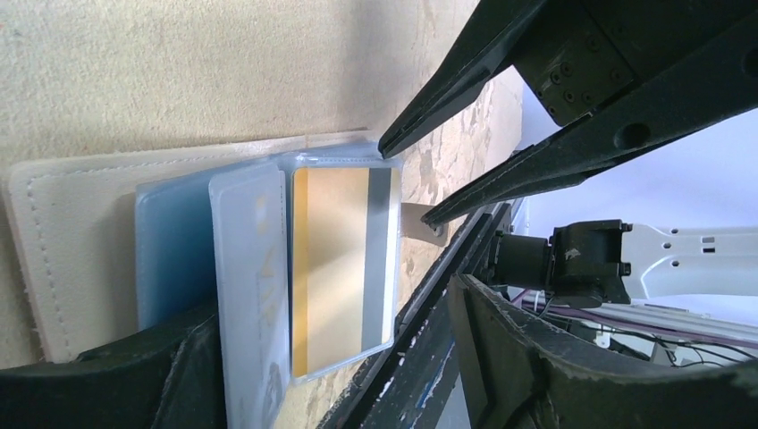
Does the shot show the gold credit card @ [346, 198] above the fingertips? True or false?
true

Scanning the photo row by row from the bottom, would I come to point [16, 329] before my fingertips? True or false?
true

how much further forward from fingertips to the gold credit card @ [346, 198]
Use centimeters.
about 2.5 cm

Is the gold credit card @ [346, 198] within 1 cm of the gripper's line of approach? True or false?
false

